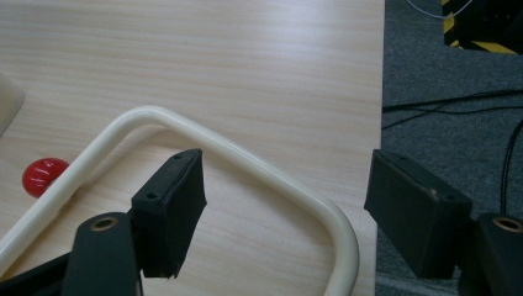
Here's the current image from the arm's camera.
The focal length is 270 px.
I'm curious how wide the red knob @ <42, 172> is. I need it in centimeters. 1.6 centimeters
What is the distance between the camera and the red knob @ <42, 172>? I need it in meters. 0.156 meters
